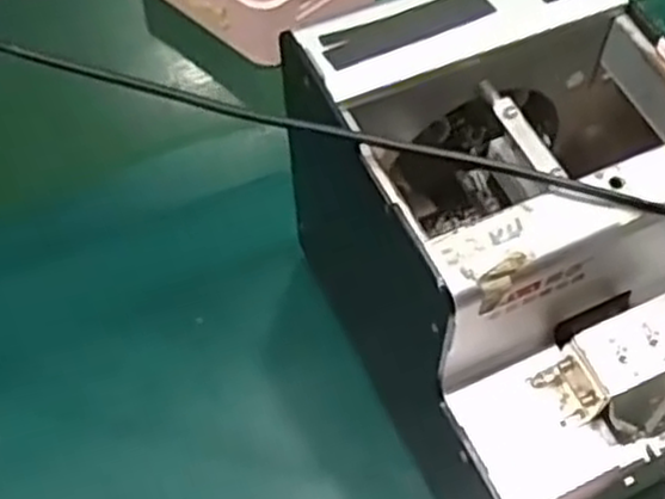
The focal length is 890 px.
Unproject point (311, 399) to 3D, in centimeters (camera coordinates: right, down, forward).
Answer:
(-0.9, 6.7, 39.5)

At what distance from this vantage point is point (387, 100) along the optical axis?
1.056 feet

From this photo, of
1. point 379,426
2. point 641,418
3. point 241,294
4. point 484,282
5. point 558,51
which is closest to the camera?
point 484,282

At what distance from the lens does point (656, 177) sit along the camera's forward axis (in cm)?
28.5

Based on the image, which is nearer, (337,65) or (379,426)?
(337,65)

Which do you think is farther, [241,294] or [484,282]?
[241,294]

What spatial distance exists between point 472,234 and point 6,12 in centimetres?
61.3

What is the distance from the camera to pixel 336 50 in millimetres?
315

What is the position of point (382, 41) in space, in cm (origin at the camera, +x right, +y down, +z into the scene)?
(1.8, -7.2, 31.9)

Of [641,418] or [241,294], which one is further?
[241,294]

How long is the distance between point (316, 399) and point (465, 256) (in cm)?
14.9

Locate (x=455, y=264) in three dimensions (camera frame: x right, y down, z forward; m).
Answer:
(0.038, 0.005, 0.268)

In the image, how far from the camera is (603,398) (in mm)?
294

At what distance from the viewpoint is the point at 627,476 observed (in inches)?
12.36

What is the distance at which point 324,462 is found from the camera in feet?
1.255

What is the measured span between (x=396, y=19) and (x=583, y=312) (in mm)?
128

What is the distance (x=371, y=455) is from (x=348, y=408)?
0.078ft

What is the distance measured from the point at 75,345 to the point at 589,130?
25.2cm

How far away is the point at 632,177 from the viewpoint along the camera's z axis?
28.5 cm

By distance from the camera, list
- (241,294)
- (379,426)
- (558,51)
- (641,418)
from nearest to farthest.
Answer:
1. (641,418)
2. (558,51)
3. (379,426)
4. (241,294)

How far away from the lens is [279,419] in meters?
0.395

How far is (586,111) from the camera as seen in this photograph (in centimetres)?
38.4

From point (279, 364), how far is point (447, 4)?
17.4cm
